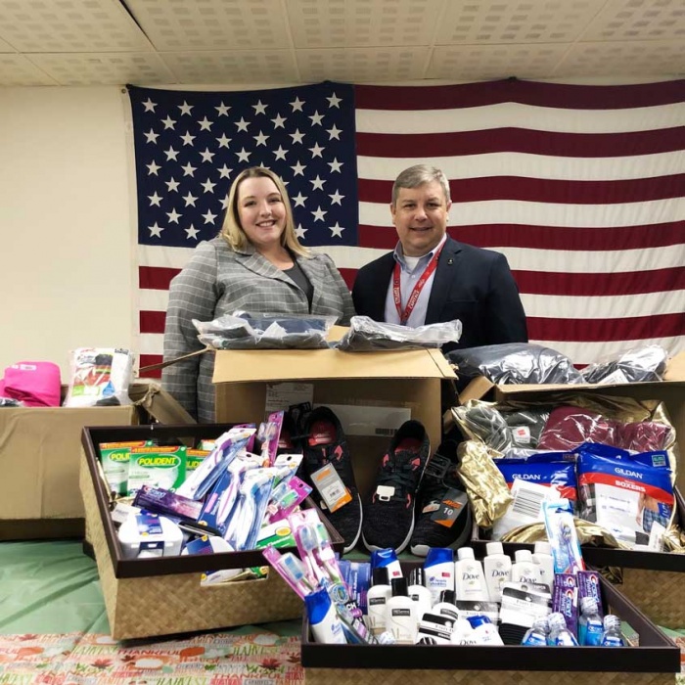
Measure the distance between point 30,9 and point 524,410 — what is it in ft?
8.57

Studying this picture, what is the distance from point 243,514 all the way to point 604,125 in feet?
9.92

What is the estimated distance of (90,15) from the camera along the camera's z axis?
99.9 inches

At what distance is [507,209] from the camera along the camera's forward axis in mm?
3154

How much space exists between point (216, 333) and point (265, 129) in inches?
82.8

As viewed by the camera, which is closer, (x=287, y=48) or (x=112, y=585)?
(x=112, y=585)

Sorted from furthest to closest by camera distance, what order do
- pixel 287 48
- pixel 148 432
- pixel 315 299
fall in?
1. pixel 287 48
2. pixel 315 299
3. pixel 148 432

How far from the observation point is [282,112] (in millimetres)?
3125

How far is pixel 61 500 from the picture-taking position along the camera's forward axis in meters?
1.40

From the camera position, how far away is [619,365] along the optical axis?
138cm

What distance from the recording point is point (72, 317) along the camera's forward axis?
3.23 m

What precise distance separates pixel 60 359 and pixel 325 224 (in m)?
1.64

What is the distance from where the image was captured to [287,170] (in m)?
3.15

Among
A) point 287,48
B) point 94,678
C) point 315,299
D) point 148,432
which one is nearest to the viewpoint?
point 94,678

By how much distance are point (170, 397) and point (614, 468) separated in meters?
1.09

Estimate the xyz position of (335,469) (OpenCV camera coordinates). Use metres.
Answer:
(-0.02, 0.27, 1.27)

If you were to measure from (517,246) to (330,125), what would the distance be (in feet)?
3.91

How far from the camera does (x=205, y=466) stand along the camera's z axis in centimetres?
111

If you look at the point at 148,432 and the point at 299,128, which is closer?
the point at 148,432

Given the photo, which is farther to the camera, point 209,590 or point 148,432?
point 148,432

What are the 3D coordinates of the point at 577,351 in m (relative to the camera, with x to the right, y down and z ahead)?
(1.29, 0.05, 3.21)

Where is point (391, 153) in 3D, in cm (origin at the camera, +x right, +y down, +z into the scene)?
(27, -102, 316)

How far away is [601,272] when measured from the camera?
125 inches
